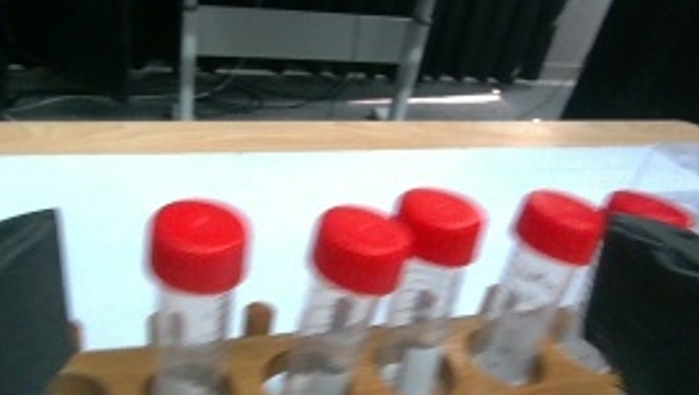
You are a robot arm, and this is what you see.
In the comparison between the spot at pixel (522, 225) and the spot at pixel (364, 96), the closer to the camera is the spot at pixel (522, 225).
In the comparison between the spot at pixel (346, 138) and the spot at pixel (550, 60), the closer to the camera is the spot at pixel (346, 138).
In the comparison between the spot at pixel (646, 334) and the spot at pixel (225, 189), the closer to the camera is the spot at pixel (646, 334).
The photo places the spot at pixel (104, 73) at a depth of 158.4 centimetres.
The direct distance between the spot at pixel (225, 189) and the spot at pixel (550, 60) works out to 275.6 centimetres.
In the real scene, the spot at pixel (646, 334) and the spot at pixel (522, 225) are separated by 6.6 centimetres, point to point.
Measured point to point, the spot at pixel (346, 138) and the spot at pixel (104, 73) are 131.7 centimetres apart.
